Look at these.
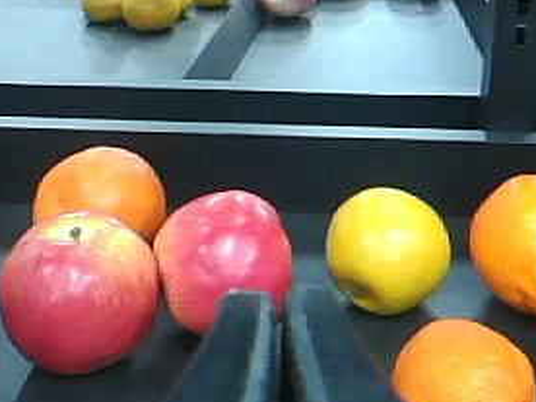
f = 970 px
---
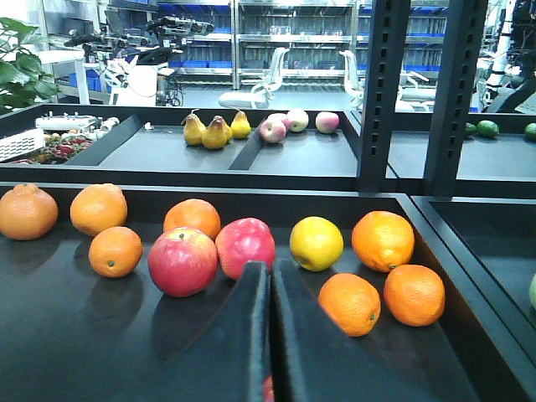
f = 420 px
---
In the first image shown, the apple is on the left.
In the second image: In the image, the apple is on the left.
